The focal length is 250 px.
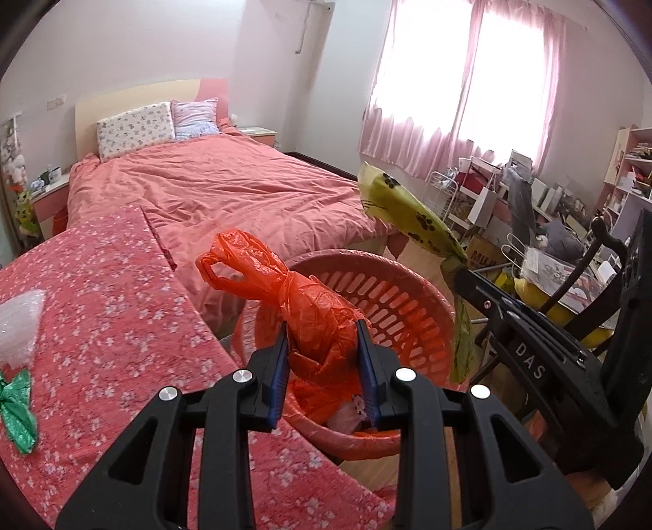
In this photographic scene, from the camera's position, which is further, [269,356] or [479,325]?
[479,325]

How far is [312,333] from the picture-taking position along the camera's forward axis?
0.10m

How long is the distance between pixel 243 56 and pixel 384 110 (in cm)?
159.2

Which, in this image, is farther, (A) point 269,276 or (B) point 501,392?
(B) point 501,392

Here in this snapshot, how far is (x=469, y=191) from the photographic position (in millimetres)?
1591

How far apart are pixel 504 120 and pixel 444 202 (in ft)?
3.28

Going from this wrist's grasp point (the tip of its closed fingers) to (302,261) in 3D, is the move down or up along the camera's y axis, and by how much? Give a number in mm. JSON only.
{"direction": "up", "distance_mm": 41}

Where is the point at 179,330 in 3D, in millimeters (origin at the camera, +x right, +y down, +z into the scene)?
(-144, 63, 213)

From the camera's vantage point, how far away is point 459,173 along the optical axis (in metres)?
1.63

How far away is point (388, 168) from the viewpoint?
7.920 ft

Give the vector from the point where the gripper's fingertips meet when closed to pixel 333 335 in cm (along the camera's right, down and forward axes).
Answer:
(0.4, -0.6, -2.7)

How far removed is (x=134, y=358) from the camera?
0.573 feet

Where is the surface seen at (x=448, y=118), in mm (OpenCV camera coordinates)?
(1099, -1320, 1775)

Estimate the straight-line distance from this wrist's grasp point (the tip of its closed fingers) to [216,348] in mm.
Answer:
134

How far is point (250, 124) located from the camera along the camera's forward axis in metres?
2.44

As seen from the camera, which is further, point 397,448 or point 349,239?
point 349,239

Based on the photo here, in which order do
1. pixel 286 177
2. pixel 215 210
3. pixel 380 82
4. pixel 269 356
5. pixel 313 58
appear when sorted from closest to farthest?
pixel 269 356 < pixel 215 210 < pixel 286 177 < pixel 380 82 < pixel 313 58

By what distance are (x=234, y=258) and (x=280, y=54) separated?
315.2 cm

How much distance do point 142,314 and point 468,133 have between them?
2423mm

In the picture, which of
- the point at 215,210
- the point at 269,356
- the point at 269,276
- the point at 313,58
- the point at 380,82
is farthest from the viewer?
the point at 313,58

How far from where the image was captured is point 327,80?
2.41 meters

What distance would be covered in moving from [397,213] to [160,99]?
7.796 ft

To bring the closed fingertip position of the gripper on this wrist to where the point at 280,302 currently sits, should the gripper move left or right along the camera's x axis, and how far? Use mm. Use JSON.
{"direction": "left", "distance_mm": 20}

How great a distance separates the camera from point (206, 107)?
1800mm

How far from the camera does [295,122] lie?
9.470ft

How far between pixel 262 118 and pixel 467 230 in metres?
2.47

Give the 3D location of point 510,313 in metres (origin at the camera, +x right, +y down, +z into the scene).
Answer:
(0.089, 0.023, 0.095)
